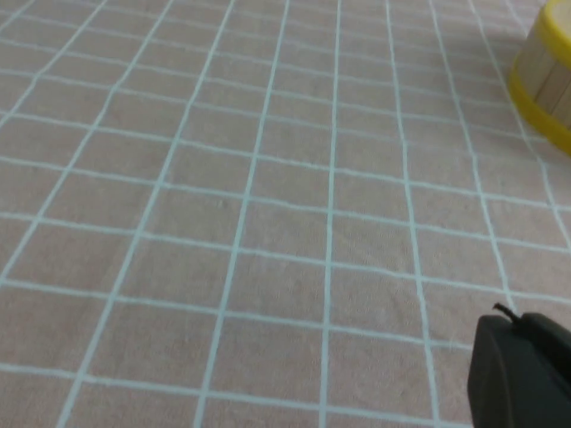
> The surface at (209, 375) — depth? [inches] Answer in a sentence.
It's roughly 8.9 inches from the lens.
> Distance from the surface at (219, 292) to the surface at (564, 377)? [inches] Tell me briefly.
7.4 inches or so.
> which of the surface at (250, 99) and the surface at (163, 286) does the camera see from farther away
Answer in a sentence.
The surface at (250, 99) is the more distant one.
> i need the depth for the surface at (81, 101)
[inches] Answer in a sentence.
It's about 14.1 inches away.
